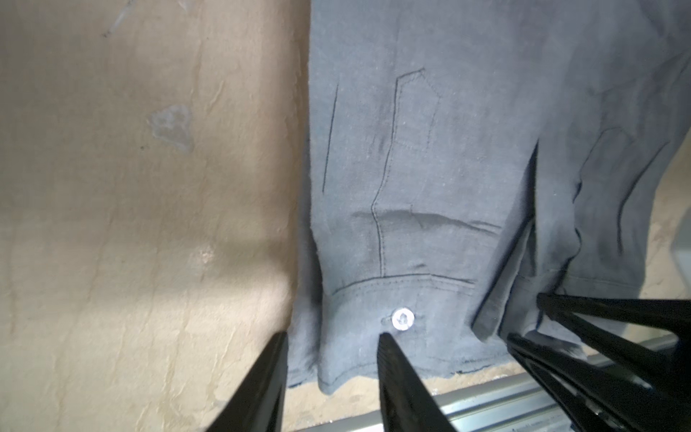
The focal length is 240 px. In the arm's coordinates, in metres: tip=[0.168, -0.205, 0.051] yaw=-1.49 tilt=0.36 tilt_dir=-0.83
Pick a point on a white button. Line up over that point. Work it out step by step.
White button: pixel (402, 319)
Where the gripper would land: (310, 296)
Error right in the image ≈ 0.049 m
Error up in the image ≈ -0.017 m
Image right, in the arm's axes = (cos(yaw), sin(yaw)) = (cos(-1.49), sin(-1.49)) = (0.081, -0.997)
Image up, in the arm's axes = (-sin(yaw), cos(yaw)) = (0.997, 0.081)
Move = error right × image right + error up × image up = 0.049 × (0.081, -0.997) + (-0.017) × (0.997, 0.081) = (-0.013, -0.050) m
Target = tip + move = (0.168, -0.205) + (-0.013, -0.050) = (0.155, -0.255) m
Length of the move = √((-0.013)² + (-0.050)²) = 0.052 m
Lined up before the move (within 0.02 m)? 0.052 ≥ 0.02, so no
